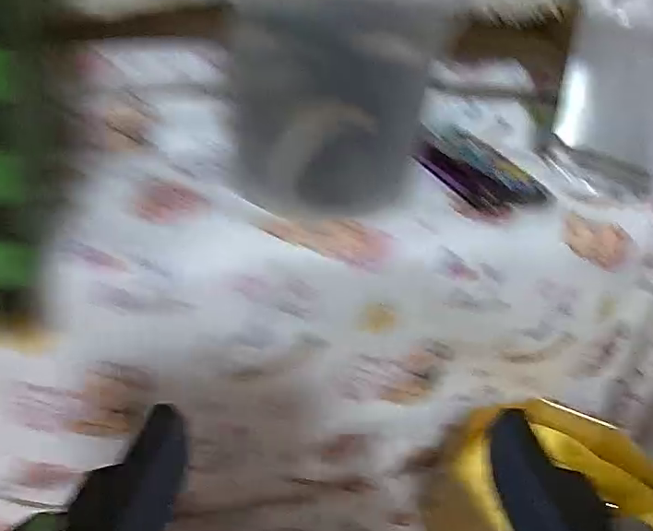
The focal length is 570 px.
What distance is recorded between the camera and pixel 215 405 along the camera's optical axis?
211 millimetres

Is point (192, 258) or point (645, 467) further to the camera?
point (645, 467)

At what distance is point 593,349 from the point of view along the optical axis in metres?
0.28

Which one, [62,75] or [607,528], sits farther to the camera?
[62,75]

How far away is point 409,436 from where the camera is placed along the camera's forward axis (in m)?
0.27

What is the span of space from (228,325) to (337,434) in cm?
8.5

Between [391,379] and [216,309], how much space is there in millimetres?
90

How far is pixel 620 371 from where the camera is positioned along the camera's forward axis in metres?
0.31

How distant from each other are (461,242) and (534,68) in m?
0.18

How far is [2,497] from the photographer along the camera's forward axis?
19.7cm

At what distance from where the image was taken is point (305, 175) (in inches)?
7.98

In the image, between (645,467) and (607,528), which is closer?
(607,528)

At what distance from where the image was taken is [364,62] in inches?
7.19

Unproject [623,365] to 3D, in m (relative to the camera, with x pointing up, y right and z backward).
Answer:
(-0.060, 0.178, -0.303)

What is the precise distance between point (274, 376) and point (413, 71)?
4.93 inches

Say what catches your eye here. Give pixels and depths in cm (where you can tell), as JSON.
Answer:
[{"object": "printed tablecloth", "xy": [244, 315], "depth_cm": 19.6}, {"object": "clear pump bottle", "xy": [640, 58]}]

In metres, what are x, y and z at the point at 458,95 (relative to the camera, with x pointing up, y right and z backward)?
(0.097, 0.075, -0.307)

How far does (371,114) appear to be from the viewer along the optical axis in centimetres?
19.4
